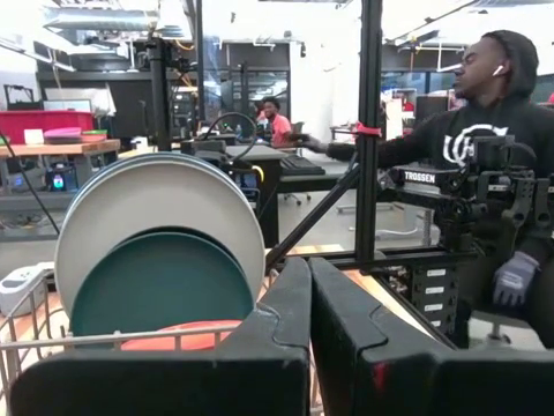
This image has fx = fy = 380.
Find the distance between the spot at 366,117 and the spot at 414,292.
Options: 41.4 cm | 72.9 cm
41.4 cm

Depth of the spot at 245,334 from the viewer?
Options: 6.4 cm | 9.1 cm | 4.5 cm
6.4 cm

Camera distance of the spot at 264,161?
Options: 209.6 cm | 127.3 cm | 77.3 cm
127.3 cm

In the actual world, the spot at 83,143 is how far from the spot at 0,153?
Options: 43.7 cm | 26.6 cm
43.7 cm

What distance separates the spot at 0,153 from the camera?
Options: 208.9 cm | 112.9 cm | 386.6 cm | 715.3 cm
208.9 cm

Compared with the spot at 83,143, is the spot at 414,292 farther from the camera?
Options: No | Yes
No

